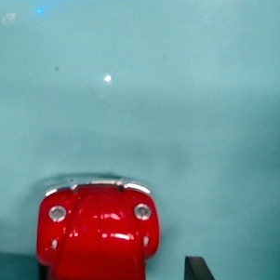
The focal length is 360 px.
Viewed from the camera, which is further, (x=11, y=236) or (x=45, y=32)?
(x=11, y=236)

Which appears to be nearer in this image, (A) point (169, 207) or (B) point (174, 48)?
(B) point (174, 48)

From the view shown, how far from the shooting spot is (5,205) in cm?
14.0

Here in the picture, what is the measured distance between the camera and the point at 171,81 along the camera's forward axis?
5.33 inches

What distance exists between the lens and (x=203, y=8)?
128 millimetres

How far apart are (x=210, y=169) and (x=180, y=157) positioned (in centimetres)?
1.5

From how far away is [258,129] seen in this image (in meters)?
0.15

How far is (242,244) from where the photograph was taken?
17.3 centimetres

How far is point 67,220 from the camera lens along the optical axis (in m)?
0.12

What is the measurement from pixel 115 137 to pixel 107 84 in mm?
21

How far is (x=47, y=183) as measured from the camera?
0.460 ft

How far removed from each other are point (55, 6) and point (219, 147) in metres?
0.08

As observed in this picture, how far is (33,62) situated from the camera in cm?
12.2

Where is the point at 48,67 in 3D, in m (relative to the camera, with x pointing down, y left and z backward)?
(-0.025, 0.032, -0.124)

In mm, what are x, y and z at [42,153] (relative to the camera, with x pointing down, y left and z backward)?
(5, 37, -135)

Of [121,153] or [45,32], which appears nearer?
[45,32]

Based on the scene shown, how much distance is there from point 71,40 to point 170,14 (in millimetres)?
36
